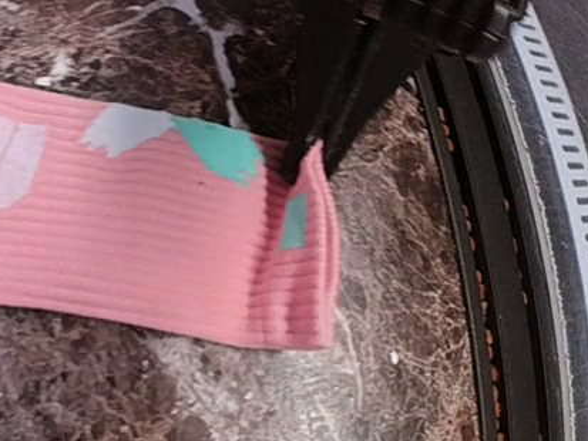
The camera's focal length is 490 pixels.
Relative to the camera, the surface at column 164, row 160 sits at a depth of 17.6 cm.
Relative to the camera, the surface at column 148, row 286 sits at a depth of 16.5 cm.
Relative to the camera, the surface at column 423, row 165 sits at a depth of 22.7 cm.
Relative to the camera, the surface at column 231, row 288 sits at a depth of 17.6 cm.
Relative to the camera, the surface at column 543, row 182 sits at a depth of 24.9 cm.
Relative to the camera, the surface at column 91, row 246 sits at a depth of 16.1 cm.
